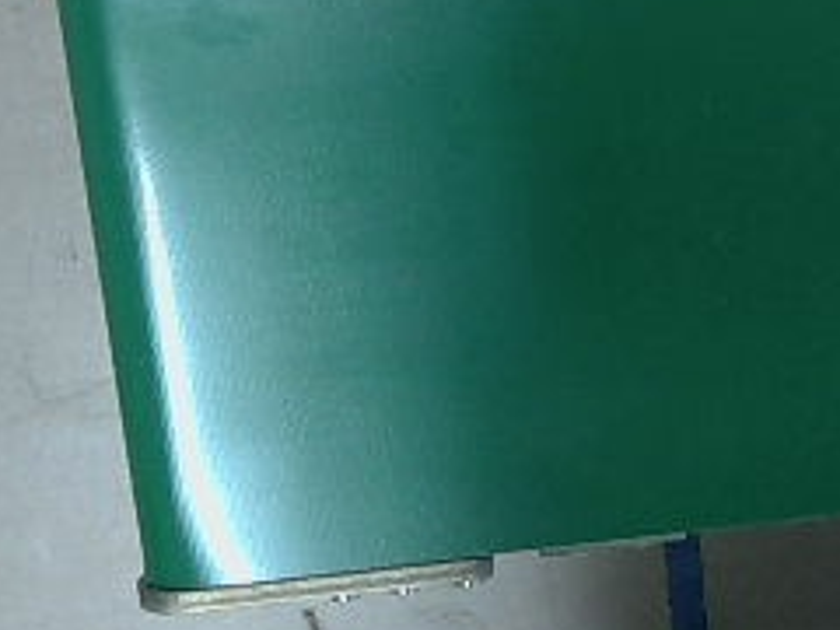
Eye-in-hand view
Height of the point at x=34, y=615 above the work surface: 0.0 centimeters
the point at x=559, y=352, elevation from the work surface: 7.3 centimeters
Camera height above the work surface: 42.5 centimeters
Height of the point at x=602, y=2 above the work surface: 7.1 centimeters
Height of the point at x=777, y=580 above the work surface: 0.0 centimeters
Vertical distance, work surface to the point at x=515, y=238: 7.2 centimeters
